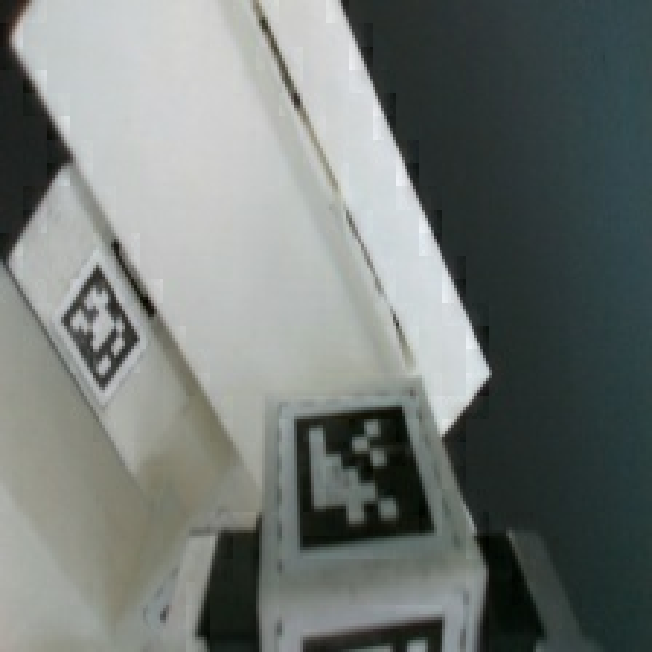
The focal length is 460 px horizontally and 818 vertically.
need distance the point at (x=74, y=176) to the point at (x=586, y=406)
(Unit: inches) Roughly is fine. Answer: Approx. 8 in
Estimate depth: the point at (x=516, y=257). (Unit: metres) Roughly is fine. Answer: Approx. 0.19 m
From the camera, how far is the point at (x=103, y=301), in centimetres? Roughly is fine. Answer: Approx. 16 cm
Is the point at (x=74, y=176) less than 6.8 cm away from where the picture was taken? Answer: No
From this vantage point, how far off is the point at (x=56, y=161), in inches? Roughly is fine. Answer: Approx. 7 in
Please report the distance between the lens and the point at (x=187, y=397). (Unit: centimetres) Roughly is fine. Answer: Approx. 17 cm
